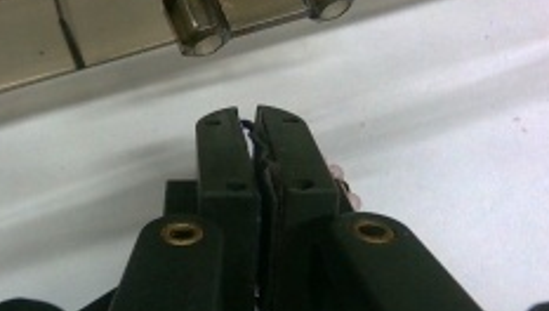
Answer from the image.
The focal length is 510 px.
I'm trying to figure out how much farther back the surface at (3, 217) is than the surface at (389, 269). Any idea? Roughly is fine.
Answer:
Depth difference is 5 cm.
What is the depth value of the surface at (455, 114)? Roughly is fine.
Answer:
It's 15 cm away.
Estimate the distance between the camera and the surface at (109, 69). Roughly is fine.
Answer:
Its depth is about 14 cm.
